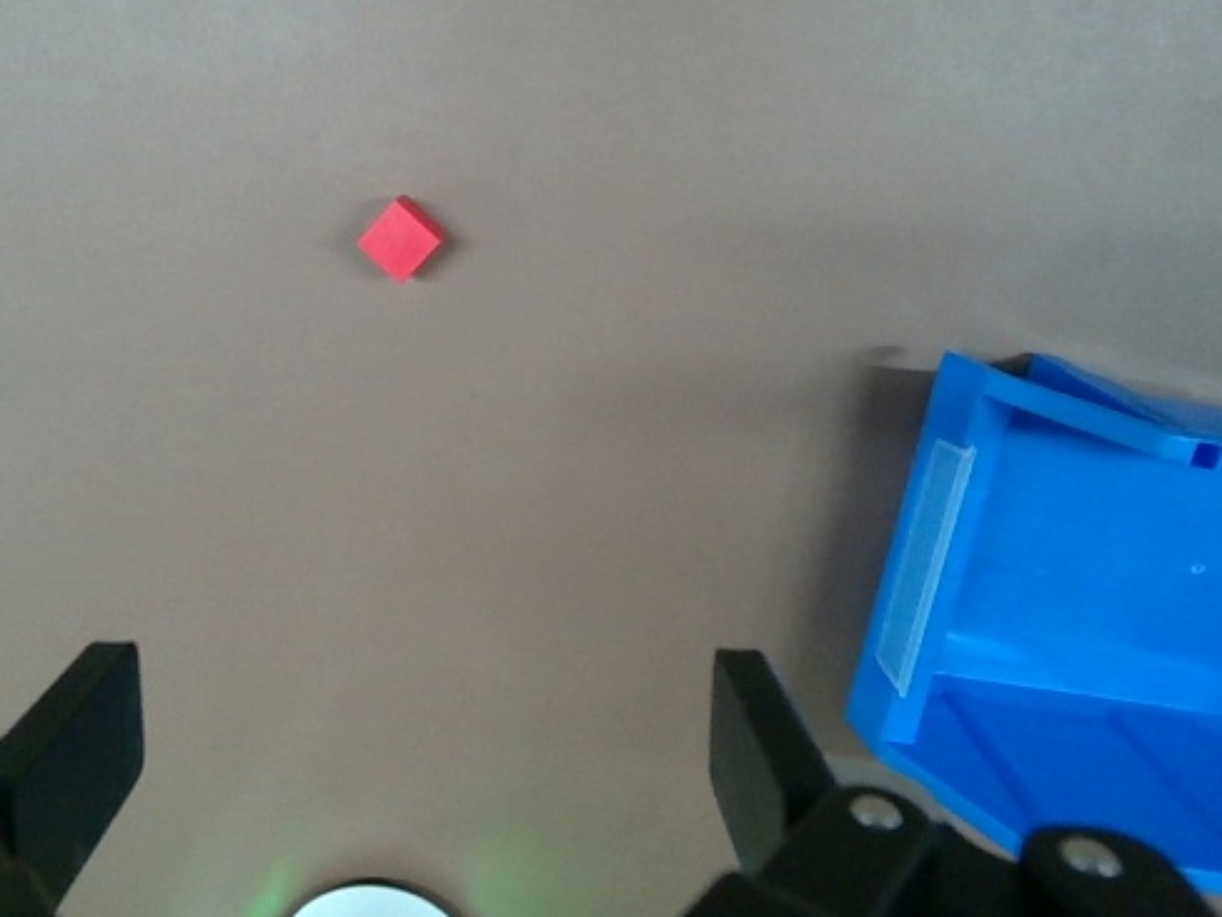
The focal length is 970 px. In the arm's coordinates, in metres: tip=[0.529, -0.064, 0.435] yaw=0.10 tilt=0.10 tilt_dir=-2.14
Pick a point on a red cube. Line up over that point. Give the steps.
Red cube: at (401, 241)
Where the gripper would land: (515, 328)
Gap right in the image ≈ -0.063 m
Gap up in the image ≈ 0.056 m
Image right, in the arm's axes = (cos(yaw), sin(yaw)) = (cos(0.10), sin(0.10)) = (0.995, 0.100)
Image up, in the arm's axes = (-sin(yaw), cos(yaw)) = (-0.100, 0.995)
Move = gap right × image right + gap up × image up = -0.063 × (0.995, 0.100) + 0.056 × (-0.100, 0.995) = (-0.068, 0.049) m
Goal = tip + move = (0.529, -0.064) + (-0.068, 0.049) = (0.461, -0.015) m
Distance to move = √((-0.068)² + 0.049²) = 0.084 m
Lined up before the move (within 0.02 m)? 0.084 ≥ 0.02, so no
